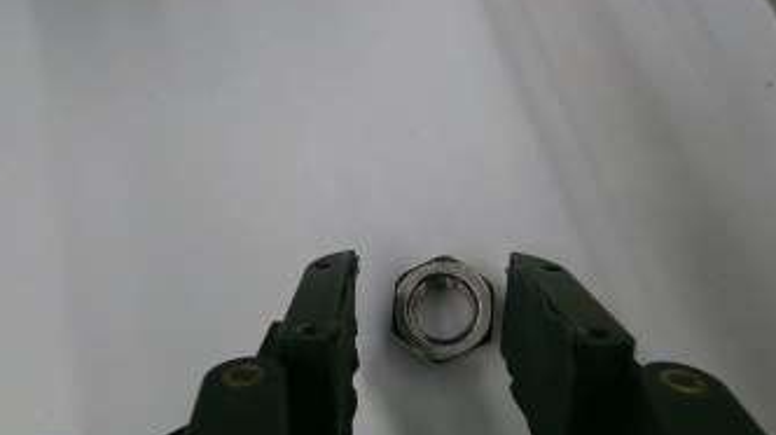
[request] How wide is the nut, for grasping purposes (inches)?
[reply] 0.8 inches
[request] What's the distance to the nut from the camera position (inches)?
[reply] 3.8 inches
